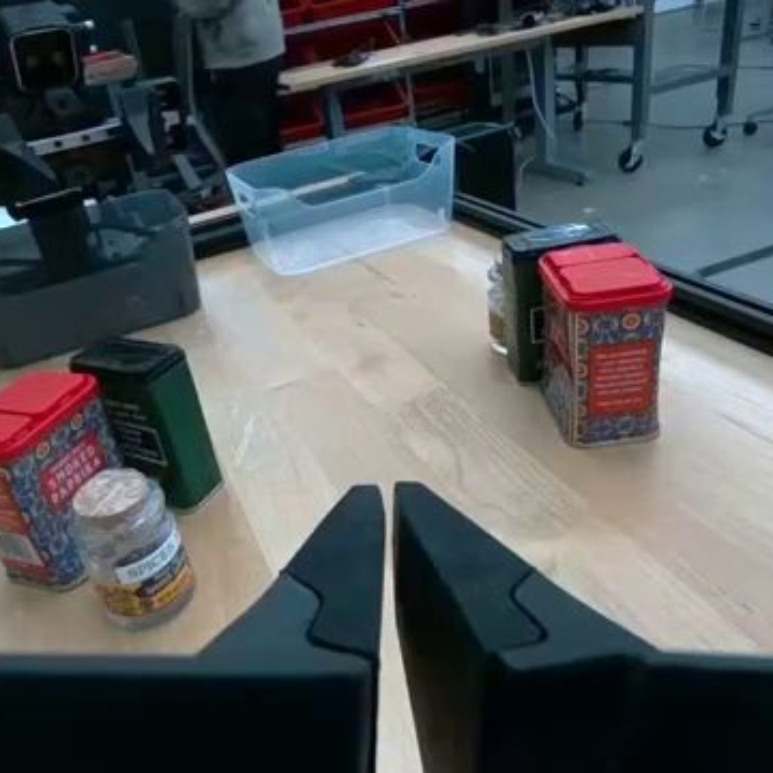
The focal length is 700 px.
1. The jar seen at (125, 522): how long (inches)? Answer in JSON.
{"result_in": 2.7}
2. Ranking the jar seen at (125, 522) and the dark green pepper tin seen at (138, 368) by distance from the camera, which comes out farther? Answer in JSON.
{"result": "dark green pepper tin"}
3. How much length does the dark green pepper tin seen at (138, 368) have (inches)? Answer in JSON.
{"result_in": 3.7}
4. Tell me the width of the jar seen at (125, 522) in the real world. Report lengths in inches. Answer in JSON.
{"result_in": 1.5}
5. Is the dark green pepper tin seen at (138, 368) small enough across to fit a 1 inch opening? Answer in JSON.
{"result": false}
